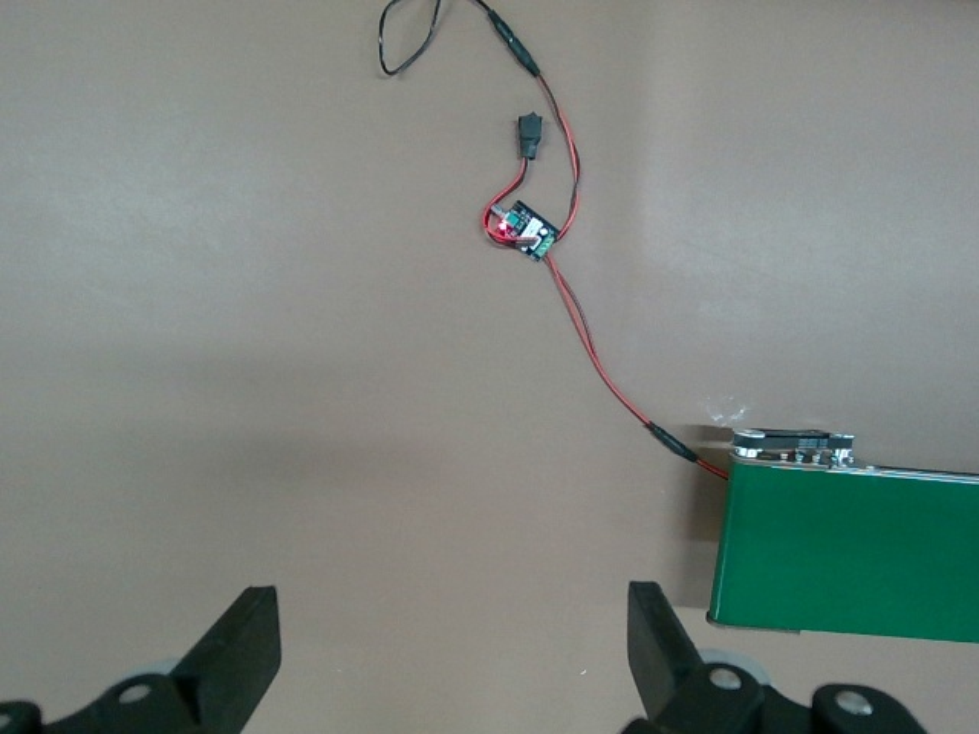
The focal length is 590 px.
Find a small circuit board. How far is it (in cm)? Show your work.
Location: (522, 222)
Edge pixels: (505, 214), (550, 248)
Size in the image = sqrt((550 - 505)^2 + (248 - 214)^2) = 56 px
Real size: about 5.1 cm
Depth = focal length * real size / size in the image = 590 * 5.1 / 56 = 53.7 cm
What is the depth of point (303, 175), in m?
0.54
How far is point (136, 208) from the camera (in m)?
0.55
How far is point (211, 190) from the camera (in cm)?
54.4
